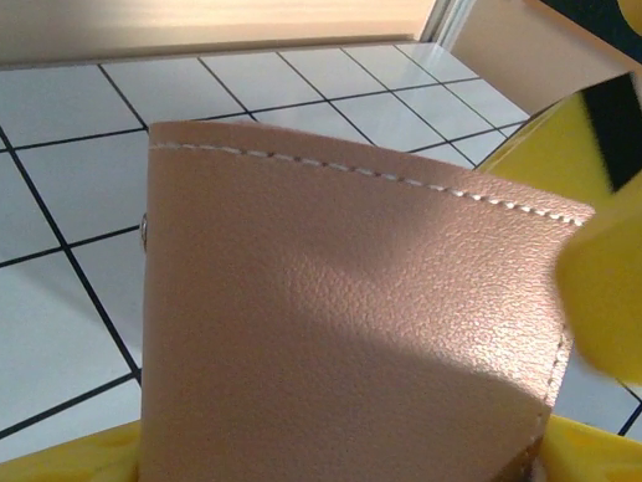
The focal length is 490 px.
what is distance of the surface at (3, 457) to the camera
It's about 223mm away.

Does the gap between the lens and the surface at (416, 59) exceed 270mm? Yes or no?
yes

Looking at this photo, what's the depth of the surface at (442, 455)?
61mm, roughly.

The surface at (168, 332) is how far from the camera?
Depth: 65mm.

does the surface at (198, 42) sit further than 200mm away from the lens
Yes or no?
yes

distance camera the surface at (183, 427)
Approximately 64mm.

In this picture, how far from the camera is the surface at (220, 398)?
Roughly 61mm.

